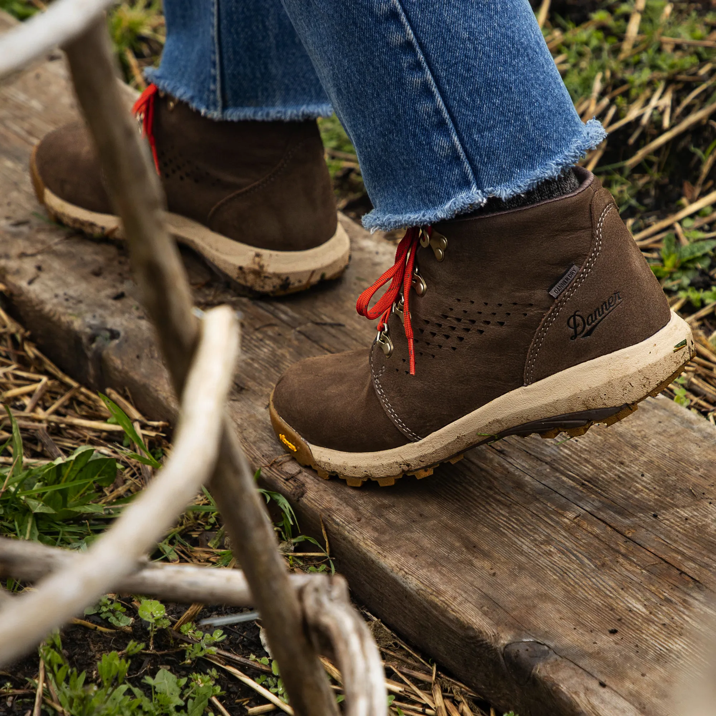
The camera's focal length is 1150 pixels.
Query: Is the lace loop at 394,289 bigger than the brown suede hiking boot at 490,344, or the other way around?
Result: the brown suede hiking boot
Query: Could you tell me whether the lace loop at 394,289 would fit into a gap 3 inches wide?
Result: yes
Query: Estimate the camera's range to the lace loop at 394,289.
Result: 30.9 inches
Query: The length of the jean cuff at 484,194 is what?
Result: 6.2 inches
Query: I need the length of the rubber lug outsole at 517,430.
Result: 10.4 inches
